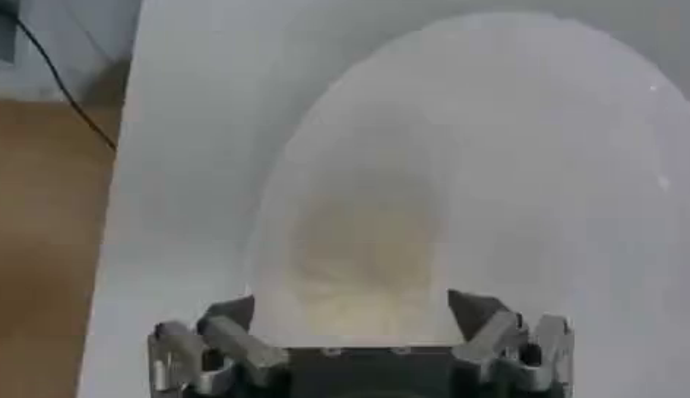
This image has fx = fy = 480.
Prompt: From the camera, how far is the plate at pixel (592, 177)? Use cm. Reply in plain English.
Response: It's about 30.4 cm away.

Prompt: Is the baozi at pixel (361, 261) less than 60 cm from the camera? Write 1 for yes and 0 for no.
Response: 1

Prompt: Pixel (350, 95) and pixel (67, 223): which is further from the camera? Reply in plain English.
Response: Pixel (67, 223), it's more distant.

